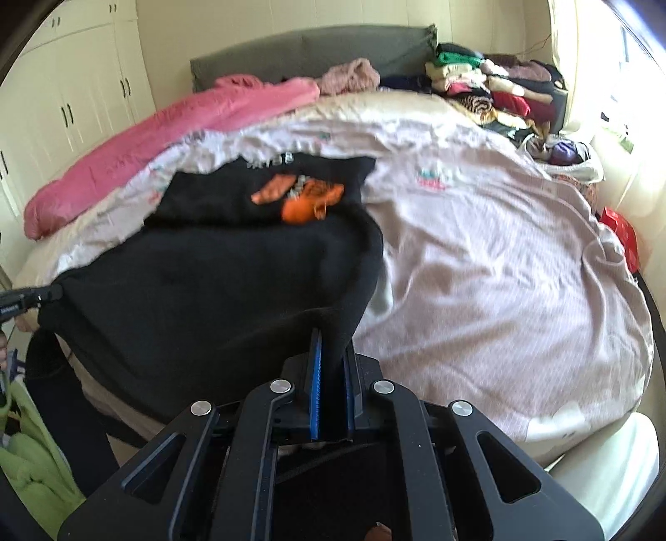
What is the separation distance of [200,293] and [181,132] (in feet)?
3.01

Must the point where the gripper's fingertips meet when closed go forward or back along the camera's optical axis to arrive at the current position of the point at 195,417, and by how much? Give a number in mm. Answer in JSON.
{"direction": "back", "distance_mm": 70}

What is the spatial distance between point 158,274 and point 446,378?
0.32 metres

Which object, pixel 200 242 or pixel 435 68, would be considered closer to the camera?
pixel 200 242

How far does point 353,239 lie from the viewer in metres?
0.26

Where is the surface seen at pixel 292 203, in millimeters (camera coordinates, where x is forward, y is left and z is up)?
(309, 47, 88)

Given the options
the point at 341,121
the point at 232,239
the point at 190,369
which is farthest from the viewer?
the point at 341,121

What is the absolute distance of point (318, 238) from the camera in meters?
0.27

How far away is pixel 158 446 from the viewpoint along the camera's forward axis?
0.04 meters

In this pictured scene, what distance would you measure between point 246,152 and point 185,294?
1.398 ft

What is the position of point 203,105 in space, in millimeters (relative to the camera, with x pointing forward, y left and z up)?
(877, 581, 771)

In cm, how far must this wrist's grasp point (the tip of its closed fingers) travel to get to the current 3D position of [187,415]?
8.2

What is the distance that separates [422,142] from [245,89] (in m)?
1.01

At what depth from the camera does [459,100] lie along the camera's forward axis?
3.859 ft

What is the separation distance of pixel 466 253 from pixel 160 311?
12.65 inches

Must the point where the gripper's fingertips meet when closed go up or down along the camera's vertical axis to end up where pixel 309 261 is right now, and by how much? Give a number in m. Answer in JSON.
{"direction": "up", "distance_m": 0.048}

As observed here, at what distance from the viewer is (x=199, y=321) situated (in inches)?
8.59

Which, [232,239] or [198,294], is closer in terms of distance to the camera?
[198,294]

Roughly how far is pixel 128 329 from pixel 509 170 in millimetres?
641

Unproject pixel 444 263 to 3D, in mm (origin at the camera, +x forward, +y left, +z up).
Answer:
(219, -104, 9)

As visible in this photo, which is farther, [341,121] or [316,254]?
[341,121]

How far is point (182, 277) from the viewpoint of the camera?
0.25m

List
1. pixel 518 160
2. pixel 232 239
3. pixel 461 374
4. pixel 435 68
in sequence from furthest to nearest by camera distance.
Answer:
pixel 435 68 > pixel 518 160 > pixel 232 239 > pixel 461 374

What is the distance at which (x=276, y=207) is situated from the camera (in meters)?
0.30

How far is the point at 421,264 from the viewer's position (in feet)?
0.74

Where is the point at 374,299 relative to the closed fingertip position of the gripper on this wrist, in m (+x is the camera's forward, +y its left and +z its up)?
(0.081, -0.036, 0.015)

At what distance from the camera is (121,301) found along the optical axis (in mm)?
235
